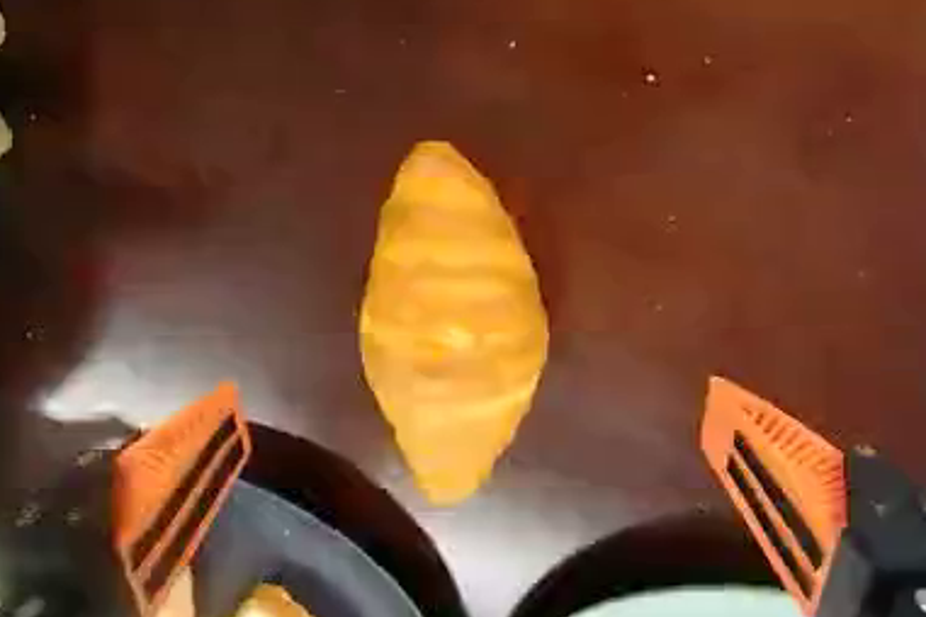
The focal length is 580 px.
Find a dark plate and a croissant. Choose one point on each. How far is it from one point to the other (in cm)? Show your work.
Dark plate: pixel (266, 540), depth ≈ 28.8 cm
Croissant: pixel (455, 329), depth ≈ 18.7 cm
Difference across the image ≈ 15.0 cm
Depth difference = 28.8 - 18.7 = 10.1 cm
Straight-line distance = √(difference across the image² + depth difference²) = √(15.0² + 10.1²) = 18.1 cm
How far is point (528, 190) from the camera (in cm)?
21.1
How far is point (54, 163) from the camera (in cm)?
24.8
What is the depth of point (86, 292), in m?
0.266
